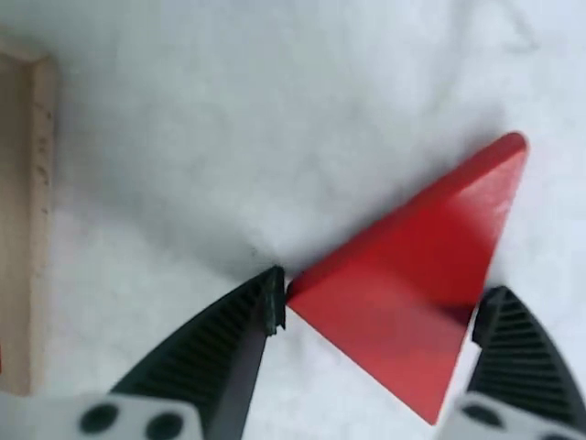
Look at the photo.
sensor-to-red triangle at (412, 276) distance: 10.3 centimeters.
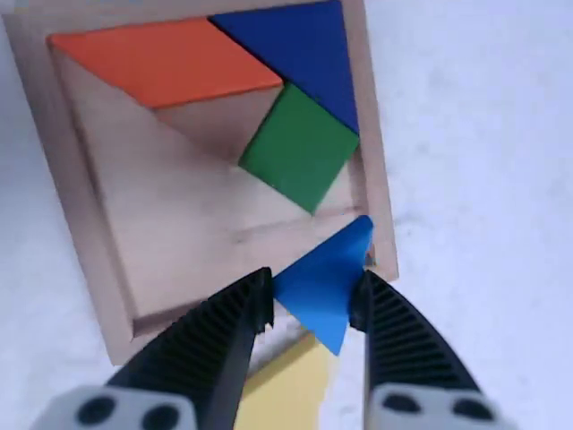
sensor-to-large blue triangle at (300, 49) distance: 14.5 centimeters.
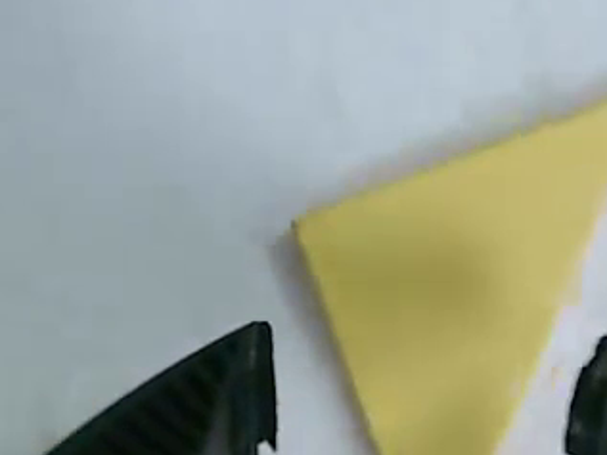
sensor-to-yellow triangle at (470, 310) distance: 16.1 centimeters.
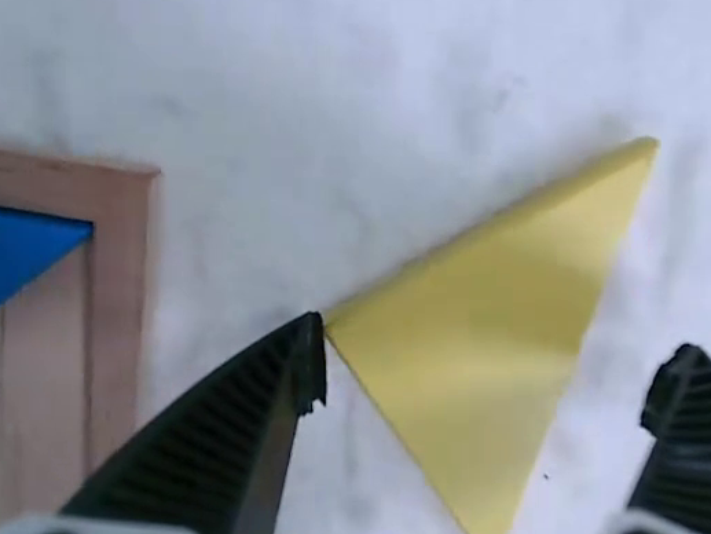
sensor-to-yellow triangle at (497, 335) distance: 12.6 centimeters.
